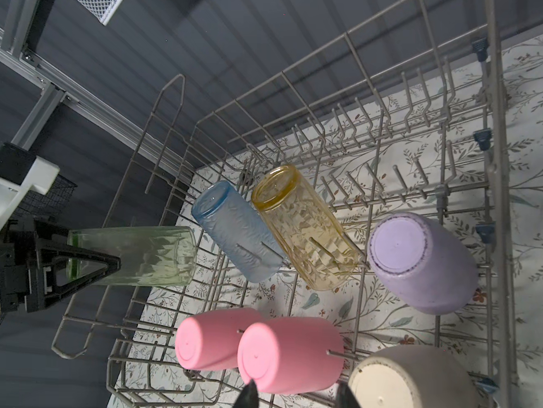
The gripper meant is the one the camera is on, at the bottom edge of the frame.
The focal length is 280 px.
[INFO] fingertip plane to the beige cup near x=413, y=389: 0.06m
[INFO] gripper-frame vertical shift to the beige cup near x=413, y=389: down by 0.07m
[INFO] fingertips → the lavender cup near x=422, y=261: 0.15m
